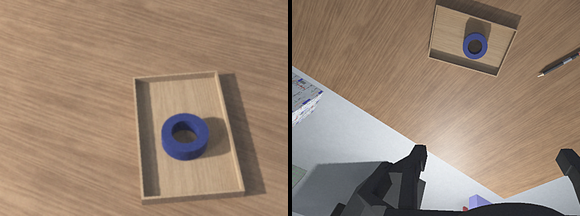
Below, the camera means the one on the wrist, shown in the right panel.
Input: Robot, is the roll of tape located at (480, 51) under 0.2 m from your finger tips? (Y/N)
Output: N
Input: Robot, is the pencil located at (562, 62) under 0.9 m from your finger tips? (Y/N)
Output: Y
